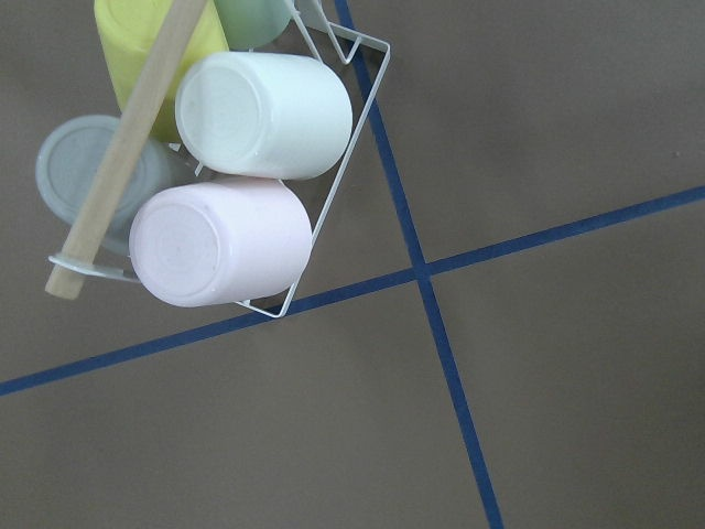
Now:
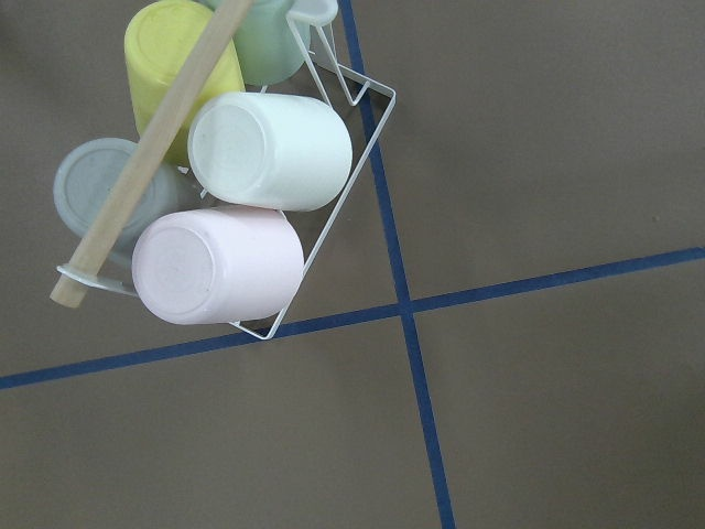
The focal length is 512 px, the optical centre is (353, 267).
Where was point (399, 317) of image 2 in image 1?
[415, 282]
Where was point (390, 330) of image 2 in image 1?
[407, 295]
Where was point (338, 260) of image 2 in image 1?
[346, 229]
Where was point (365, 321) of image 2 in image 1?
[379, 289]
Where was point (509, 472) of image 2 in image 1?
[543, 430]
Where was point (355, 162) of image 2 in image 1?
[354, 123]
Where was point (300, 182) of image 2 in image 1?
[300, 145]
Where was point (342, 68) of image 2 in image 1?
[330, 25]
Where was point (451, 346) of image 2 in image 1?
[471, 307]
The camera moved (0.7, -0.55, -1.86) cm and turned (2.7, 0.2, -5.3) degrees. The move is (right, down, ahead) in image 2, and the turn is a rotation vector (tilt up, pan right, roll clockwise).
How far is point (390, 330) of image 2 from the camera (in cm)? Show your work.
In image 1: (407, 295)
Lens distortion: small
Corrected for the turn = (407, 295) rotated by (-2.7, -0.2, 5.3) degrees = (401, 324)
Disparity in x = 401 − 390 = 11 px
Pixels from centre = 401 − 353 = 48 px
Depth = (focal length × move right − pixels from centre × move ahead) ÷ disparity = (512 × 0.7 − 48 × (-1.86)) ÷ 11 = (358.4 − (-89.28)) ÷ 11 = 447.68 ÷ 11 = 40.7 cm
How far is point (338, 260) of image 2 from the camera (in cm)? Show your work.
In image 1: (346, 229)
Lens distortion: small
Corrected for the turn = (346, 229) rotated by (-2.7, -0.2, 5.3) degrees = (347, 253)
Disparity in x = 347 − 338 = 9 px, too small to triangulate
Estimated depth ≈ 41.5 cm
